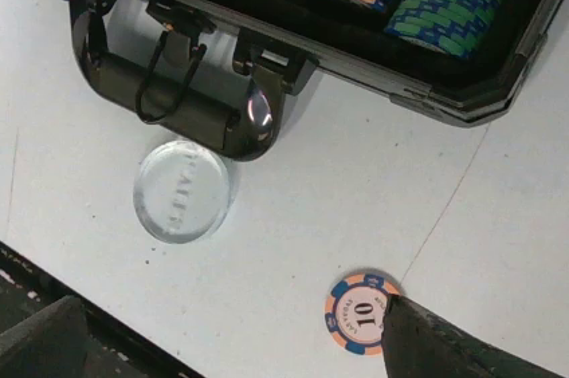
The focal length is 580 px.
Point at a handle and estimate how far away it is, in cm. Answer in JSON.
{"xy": [232, 129], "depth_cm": 29.0}
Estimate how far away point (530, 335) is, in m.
0.256
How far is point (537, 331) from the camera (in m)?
0.255
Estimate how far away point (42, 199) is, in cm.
36.6
